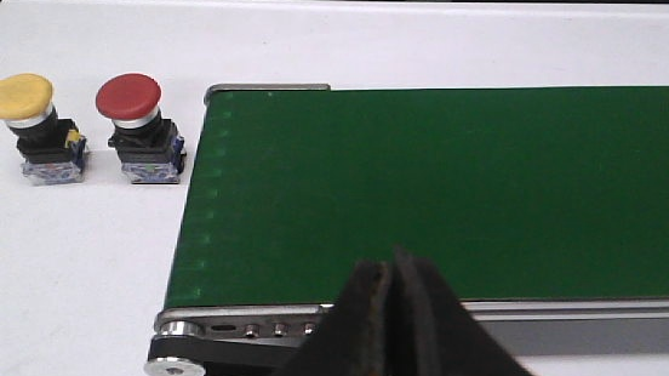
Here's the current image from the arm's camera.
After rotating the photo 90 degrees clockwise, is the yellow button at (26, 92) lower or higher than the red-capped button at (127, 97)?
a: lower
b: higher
b: higher

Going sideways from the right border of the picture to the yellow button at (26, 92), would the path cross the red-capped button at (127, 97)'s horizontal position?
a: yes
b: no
a: yes

